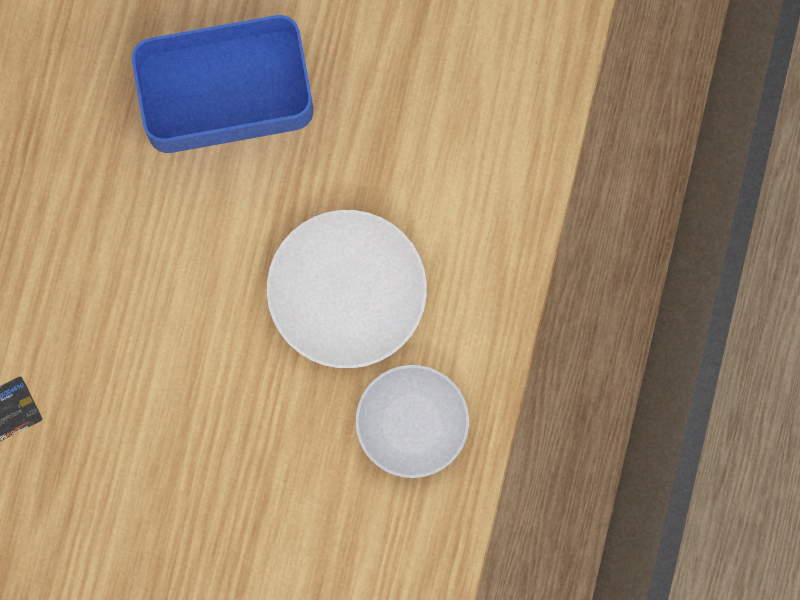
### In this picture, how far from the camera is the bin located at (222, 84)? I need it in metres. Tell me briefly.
Close to 3.37 metres.

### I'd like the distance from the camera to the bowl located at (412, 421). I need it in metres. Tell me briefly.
3.32 metres from the camera.

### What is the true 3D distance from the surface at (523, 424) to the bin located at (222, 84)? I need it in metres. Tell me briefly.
About 1.01 metres, straight-line.

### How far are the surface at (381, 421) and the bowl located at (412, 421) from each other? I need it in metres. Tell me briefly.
About 0.03 metres, straight-line.

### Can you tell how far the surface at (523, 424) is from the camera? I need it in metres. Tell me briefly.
It's about 4.22 metres away.

